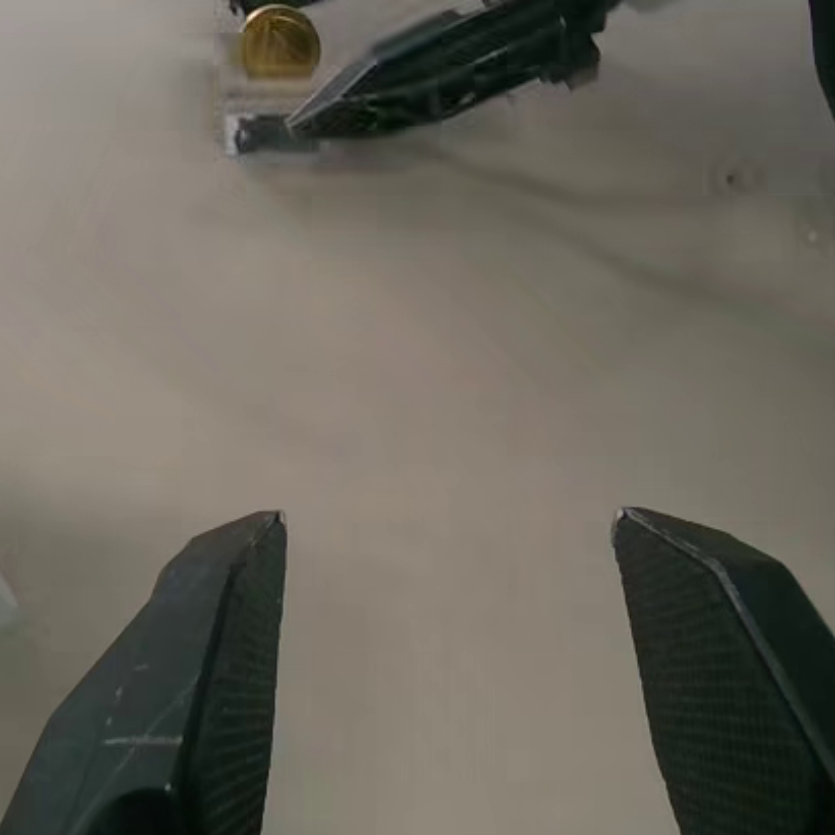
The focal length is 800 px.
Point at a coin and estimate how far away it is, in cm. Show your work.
Position in the image: (277, 37)
Edges: (239, 43), (320, 43)
Size in pixels = 320 - 239 = 81 px
Actual size ≈ 2.2 cm
Depth = focal length * actual size / size in pixels = 800 * 2.2 / 81 = 21.7 cm
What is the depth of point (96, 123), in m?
0.225
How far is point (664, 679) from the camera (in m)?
0.088
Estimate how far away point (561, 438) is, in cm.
20.5
